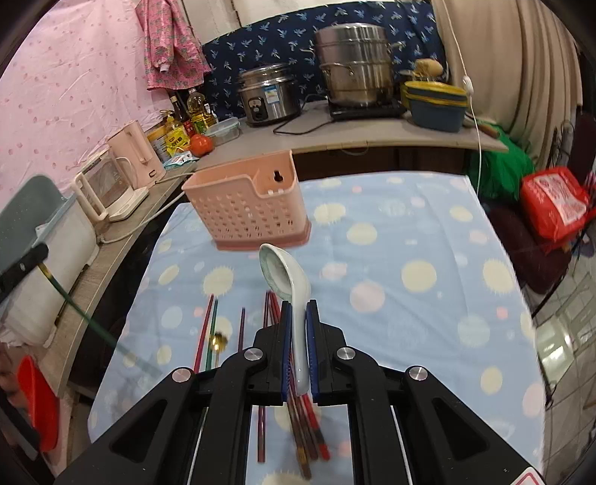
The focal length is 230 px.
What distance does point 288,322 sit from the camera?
0.098 m

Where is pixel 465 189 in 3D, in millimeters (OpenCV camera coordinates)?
(368, -121, 407)

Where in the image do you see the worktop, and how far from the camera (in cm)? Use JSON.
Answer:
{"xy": [429, 239], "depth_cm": 33.4}

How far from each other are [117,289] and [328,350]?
0.923 metres

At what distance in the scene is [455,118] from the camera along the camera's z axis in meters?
0.519

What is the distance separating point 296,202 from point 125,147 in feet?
2.109

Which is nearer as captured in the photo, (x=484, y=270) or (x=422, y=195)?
(x=484, y=270)

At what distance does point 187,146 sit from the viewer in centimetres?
85.7

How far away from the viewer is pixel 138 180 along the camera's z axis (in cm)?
63.6

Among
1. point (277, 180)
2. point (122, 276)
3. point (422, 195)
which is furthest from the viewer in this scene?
point (122, 276)

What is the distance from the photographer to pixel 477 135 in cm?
54.6

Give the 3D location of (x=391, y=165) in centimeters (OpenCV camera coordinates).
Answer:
(32.8, -27.5, 74.8)

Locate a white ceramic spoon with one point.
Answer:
[286,284]

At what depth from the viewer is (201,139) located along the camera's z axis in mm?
793

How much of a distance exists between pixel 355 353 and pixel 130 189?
0.798m

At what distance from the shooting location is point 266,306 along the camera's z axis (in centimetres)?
32.1

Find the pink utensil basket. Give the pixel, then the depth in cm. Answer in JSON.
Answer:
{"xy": [244, 208], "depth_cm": 35.2}

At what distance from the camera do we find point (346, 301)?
0.298m

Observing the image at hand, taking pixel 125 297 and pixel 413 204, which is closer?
pixel 413 204

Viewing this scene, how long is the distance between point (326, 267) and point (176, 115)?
3.575 feet
